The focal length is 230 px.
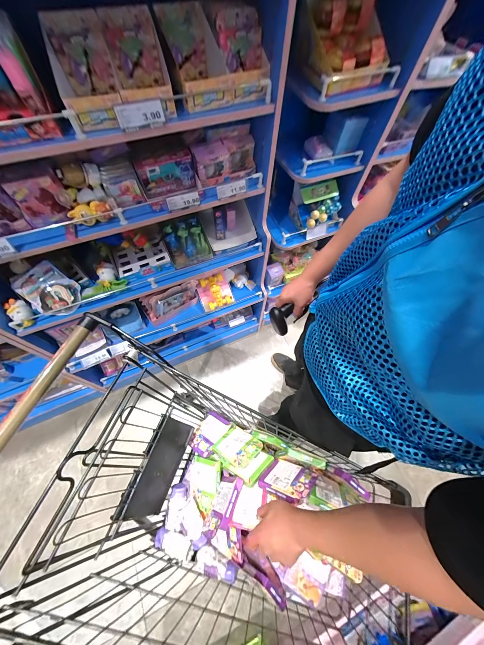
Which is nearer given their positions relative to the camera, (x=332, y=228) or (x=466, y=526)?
(x=466, y=526)

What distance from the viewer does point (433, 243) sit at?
7.00 inches

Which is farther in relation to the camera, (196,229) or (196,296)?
(196,296)

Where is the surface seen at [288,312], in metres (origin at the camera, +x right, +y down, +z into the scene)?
(0.129, -0.027, 0.628)

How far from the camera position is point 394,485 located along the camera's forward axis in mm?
474

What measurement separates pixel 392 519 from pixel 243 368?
3.332 ft

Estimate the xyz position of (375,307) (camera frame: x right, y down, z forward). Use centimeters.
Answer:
(13.2, -1.5, 22.7)

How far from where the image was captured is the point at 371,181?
961mm

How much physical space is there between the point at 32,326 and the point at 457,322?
96.0 cm

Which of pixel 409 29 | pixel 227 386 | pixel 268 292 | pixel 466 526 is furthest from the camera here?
pixel 227 386

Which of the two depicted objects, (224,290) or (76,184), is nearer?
(76,184)

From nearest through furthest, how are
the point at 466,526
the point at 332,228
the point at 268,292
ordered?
the point at 466,526
the point at 332,228
the point at 268,292

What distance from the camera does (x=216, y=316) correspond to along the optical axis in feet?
3.419

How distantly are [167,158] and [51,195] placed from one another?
0.310 metres

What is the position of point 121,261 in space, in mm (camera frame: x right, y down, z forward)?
(-421, -212, 799)

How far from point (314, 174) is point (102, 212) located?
666mm

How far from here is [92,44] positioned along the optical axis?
1.573 ft

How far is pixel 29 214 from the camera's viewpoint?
23.27 inches

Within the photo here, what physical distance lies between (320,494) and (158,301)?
2.543 ft

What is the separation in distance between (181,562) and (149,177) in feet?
3.329

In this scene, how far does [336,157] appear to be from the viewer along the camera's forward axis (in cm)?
76.3

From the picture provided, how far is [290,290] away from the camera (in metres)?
0.579

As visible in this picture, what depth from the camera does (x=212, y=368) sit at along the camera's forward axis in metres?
1.258
